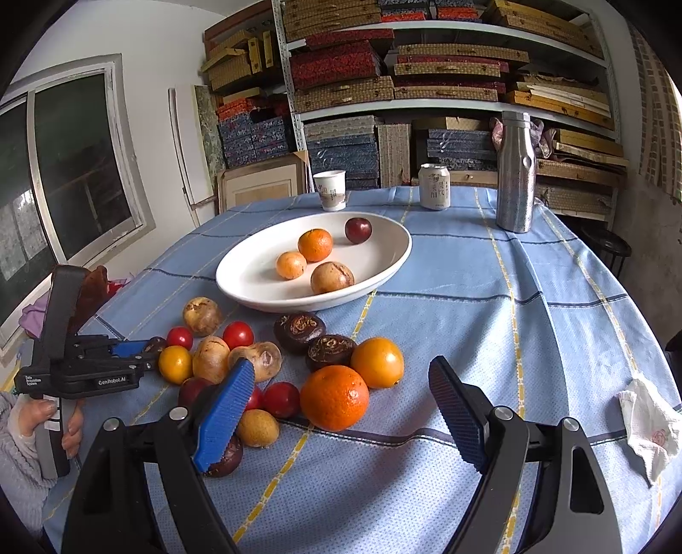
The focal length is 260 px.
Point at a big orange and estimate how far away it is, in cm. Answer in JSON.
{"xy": [335, 395], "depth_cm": 14.9}
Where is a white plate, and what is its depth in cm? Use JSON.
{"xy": [247, 275], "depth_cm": 34.2}
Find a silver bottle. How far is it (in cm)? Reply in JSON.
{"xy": [515, 158], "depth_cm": 31.7}
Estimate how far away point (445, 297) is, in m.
0.265
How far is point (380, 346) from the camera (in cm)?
18.2
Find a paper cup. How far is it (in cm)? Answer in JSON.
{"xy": [330, 183], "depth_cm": 53.4}
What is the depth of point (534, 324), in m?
0.201
